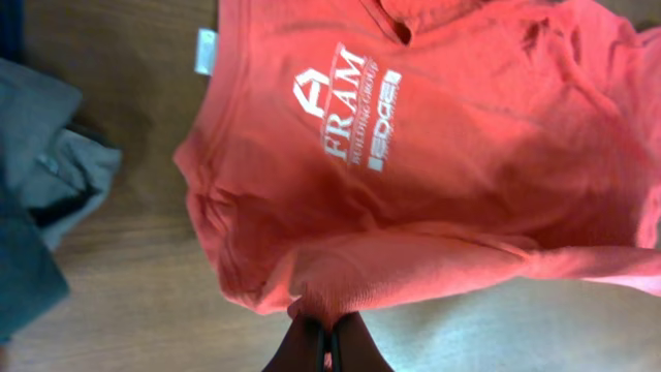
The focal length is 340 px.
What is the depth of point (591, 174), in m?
0.439
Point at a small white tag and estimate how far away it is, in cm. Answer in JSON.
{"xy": [208, 36], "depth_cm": 25.4}
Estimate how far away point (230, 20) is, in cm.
25.9
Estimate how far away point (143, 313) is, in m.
0.239
